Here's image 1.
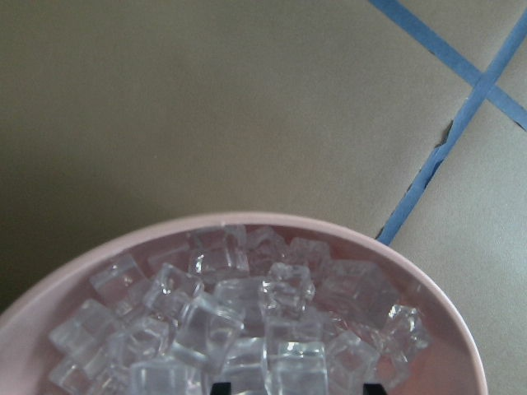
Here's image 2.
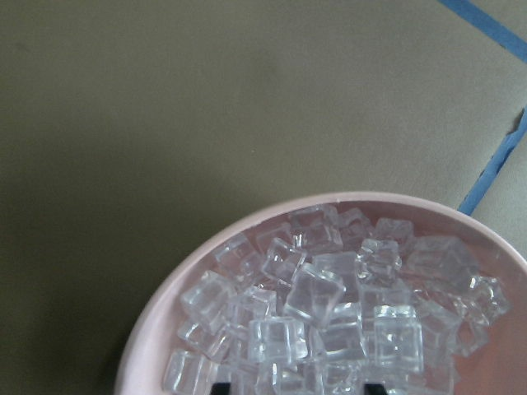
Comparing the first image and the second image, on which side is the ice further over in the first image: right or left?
left
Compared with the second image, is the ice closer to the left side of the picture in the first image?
yes
